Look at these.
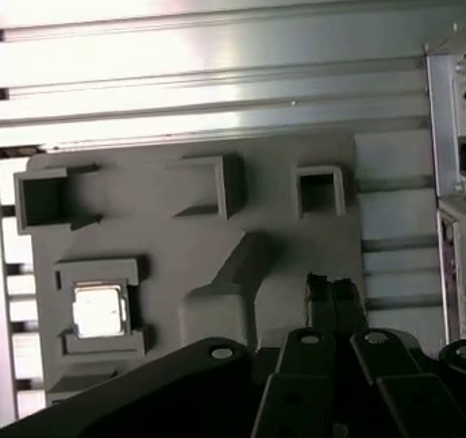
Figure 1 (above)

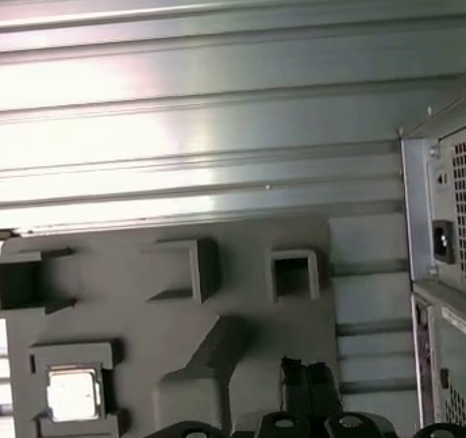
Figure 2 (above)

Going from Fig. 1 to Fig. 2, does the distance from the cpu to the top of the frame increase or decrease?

increase

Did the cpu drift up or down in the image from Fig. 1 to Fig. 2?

down

